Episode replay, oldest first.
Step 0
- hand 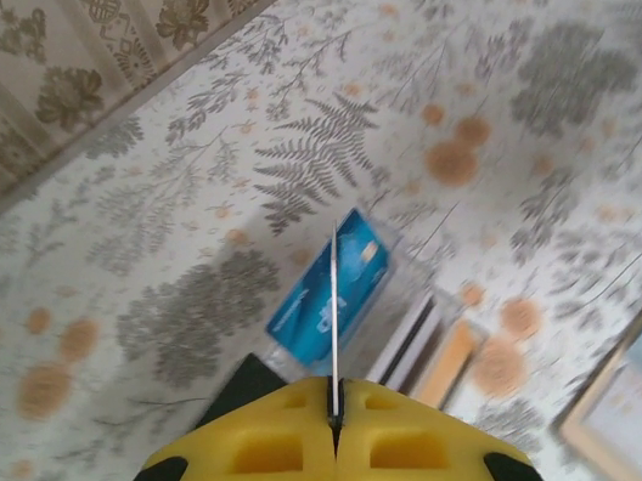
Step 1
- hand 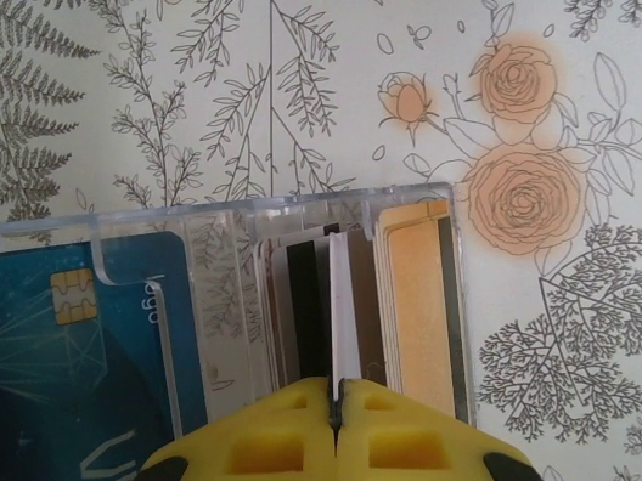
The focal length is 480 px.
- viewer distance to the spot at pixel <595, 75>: 0.160 m
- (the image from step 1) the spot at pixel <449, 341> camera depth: 0.152 m
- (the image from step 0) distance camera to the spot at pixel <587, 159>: 0.402 m
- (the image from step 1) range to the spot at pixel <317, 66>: 0.176 m
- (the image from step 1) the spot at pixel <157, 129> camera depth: 0.189 m
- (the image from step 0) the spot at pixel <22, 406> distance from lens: 0.343 m
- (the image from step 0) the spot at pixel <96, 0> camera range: 0.402 m
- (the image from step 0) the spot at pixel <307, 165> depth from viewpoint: 0.417 m
